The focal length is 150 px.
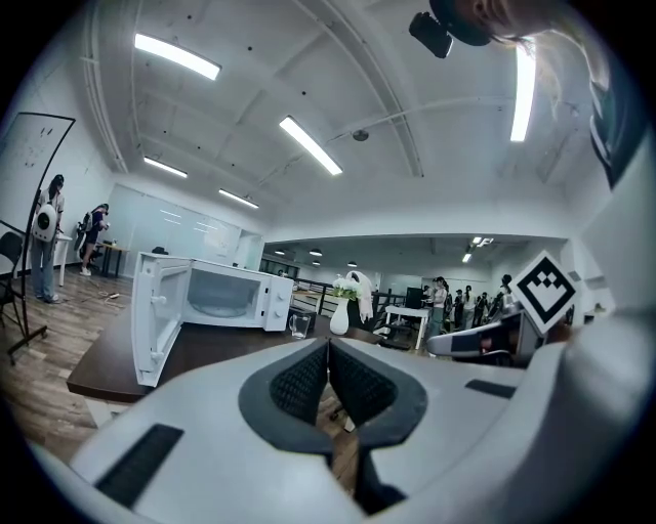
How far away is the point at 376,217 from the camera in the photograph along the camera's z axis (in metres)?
3.182

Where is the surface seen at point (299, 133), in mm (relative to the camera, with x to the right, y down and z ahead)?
(-343, -1701, 1695)

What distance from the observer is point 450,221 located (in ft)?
7.311

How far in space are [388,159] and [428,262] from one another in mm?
4116

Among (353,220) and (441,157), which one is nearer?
(441,157)

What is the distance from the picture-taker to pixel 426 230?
2.477 meters

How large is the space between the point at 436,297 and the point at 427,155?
10.625ft

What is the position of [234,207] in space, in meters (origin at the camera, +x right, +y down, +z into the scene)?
(-3.227, -1.914, 4.840)

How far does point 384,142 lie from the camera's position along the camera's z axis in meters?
2.376

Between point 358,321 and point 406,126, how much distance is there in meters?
2.703

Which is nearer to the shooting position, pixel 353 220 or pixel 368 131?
pixel 368 131

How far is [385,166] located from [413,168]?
65.3 cm

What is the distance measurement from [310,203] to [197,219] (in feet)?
11.949

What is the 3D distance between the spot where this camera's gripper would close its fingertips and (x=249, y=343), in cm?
53.1

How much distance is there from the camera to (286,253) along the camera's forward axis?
19.035ft

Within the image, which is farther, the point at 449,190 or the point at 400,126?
the point at 449,190

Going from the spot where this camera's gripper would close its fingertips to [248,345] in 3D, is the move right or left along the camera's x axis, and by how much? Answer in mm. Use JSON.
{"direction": "left", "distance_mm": 279}

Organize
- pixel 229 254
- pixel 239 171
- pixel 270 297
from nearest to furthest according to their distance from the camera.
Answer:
pixel 270 297 < pixel 239 171 < pixel 229 254

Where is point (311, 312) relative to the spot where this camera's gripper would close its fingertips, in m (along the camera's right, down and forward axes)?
(-0.089, 0.233, 0.722)

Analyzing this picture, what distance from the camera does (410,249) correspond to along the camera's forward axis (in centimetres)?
534.1

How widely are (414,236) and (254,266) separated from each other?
5.342 m

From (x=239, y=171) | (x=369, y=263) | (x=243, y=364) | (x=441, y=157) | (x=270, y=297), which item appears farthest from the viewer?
(x=369, y=263)

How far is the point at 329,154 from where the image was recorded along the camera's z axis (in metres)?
2.058

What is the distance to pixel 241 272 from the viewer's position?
0.584 meters

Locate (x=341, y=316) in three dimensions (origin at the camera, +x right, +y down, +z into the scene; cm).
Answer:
(9.0, 31.1, 83.3)

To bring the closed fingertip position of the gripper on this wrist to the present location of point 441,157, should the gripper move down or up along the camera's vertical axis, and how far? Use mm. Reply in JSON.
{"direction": "up", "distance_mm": 1962}

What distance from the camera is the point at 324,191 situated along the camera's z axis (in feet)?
14.186
